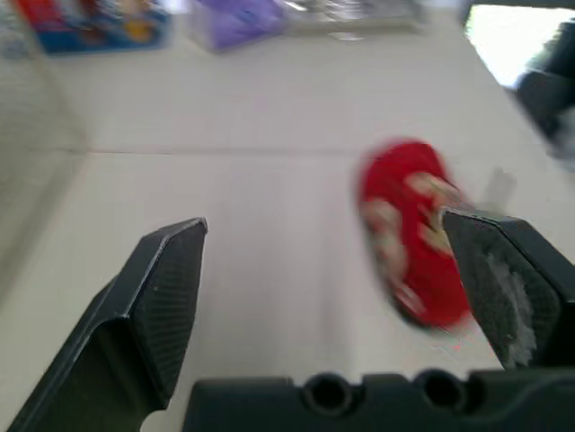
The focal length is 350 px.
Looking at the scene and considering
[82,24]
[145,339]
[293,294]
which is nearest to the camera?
[145,339]

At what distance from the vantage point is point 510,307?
0.070 m

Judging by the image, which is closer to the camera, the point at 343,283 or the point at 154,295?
the point at 154,295

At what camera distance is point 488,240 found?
3.09 inches

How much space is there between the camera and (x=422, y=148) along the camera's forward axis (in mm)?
262

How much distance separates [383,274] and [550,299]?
0.185 m

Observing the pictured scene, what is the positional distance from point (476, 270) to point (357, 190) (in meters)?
0.215

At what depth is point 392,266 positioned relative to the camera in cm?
20.8

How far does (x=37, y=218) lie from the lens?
271 millimetres

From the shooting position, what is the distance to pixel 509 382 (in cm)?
4.9

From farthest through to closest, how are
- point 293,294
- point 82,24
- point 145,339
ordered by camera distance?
point 82,24 → point 293,294 → point 145,339

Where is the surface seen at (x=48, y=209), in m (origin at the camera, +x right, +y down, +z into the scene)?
(-0.194, -0.004, 0.277)

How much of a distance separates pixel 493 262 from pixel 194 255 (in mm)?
72

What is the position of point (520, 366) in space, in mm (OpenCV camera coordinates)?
(43, 29, 65)

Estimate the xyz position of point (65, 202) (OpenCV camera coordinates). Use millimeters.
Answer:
(-184, -10, 283)

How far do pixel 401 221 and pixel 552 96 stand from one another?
2.286ft

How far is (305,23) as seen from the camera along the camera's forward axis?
49.3cm

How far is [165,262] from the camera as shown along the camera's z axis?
0.242ft

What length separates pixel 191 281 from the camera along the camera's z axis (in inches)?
3.46

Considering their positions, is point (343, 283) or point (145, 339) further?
point (343, 283)

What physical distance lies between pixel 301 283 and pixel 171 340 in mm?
167

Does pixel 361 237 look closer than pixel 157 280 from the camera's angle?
No

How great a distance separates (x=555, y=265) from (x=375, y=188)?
0.178 meters
